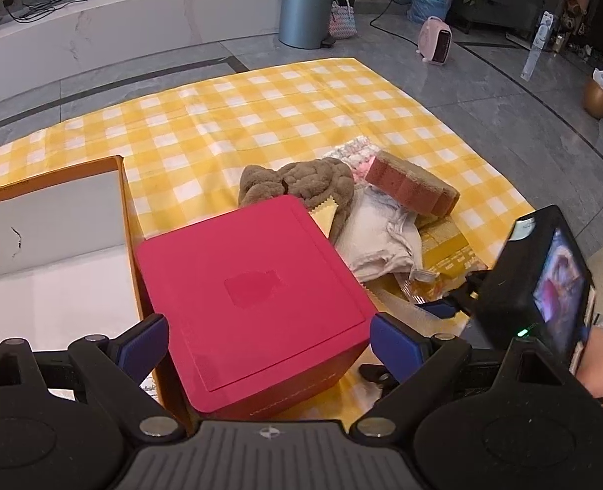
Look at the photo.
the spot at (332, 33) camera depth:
168.1 cm
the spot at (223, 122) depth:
48.2 cm
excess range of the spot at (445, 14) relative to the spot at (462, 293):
179.0 cm
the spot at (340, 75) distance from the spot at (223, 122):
25.6 cm
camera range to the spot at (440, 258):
34.7 cm
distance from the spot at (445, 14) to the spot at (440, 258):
253.5 cm
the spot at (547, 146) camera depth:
140.8 cm
